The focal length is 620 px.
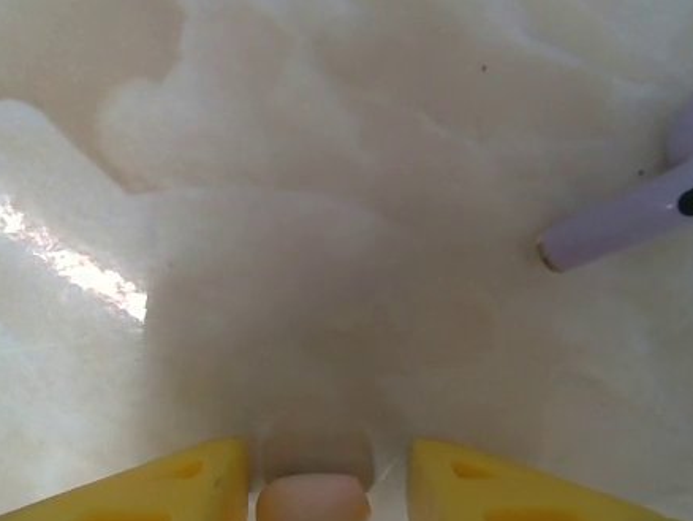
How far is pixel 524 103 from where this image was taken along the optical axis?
0.076m

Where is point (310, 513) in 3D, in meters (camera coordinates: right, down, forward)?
(-0.005, 0.035, 0.087)

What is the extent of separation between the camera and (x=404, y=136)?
0.077m

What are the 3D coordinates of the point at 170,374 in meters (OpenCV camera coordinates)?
(-0.025, 0.016, 0.090)

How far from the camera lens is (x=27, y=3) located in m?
0.072

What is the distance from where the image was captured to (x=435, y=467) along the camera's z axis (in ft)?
0.266

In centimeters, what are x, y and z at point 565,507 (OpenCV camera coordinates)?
(2.5, 2.8, 7.2)

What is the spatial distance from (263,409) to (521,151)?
0.166 ft

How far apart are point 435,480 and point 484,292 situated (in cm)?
2.5

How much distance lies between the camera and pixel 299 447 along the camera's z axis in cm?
9.3

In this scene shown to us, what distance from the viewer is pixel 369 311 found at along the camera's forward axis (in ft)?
0.281

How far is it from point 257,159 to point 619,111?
0.045 meters

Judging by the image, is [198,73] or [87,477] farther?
[87,477]

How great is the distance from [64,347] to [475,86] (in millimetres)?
67

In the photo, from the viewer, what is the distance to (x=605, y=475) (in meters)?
0.094

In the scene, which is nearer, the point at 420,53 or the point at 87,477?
the point at 420,53

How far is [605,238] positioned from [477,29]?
0.096 ft

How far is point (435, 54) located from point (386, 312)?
34 millimetres

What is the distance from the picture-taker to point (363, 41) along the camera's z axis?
0.074m

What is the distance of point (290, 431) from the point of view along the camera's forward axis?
3.64 inches

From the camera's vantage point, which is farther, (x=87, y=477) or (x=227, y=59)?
(x=87, y=477)
